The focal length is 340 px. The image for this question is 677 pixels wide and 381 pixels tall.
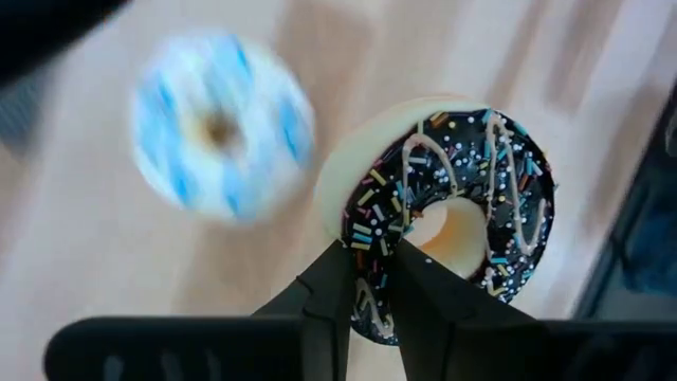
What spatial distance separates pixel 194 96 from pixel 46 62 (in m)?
0.081

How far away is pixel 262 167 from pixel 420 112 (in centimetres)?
7.5

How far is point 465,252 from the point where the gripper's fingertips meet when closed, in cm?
3.1

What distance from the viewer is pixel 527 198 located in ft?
0.348

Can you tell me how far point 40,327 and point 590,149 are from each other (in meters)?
0.318

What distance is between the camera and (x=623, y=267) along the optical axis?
21.3 cm

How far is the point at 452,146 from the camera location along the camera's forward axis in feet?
0.316

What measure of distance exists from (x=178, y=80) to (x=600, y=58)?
224mm

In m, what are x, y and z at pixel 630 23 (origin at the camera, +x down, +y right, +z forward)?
(-0.098, 0.165, 0.193)

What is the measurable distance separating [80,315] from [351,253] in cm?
16.7

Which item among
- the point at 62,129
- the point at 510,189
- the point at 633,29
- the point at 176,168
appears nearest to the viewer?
the point at 510,189

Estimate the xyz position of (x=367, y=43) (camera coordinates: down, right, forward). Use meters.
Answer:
(-0.078, 0.013, 0.176)

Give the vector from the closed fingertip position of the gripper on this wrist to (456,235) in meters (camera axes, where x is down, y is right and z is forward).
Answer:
(-0.006, 0.029, 0.006)

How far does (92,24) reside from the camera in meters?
0.158

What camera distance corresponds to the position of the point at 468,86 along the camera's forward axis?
18.6cm

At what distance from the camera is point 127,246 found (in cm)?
17.4

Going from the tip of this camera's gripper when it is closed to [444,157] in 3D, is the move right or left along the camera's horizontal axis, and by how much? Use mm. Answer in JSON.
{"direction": "right", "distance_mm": 19}

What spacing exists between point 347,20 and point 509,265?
138mm

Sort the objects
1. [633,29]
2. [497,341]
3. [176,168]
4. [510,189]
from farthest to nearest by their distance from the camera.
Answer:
1. [633,29]
2. [176,168]
3. [510,189]
4. [497,341]

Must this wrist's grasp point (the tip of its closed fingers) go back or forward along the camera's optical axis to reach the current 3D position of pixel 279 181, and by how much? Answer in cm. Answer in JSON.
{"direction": "forward", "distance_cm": 3.9}

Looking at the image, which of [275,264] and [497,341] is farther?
[275,264]

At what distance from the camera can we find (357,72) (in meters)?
0.177

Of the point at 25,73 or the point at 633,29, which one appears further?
the point at 633,29

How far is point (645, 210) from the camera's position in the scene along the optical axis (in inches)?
8.19

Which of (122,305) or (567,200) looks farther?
(567,200)

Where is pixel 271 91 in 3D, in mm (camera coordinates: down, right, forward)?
(-44, -30, 145)

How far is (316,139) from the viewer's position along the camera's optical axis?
7.03 inches
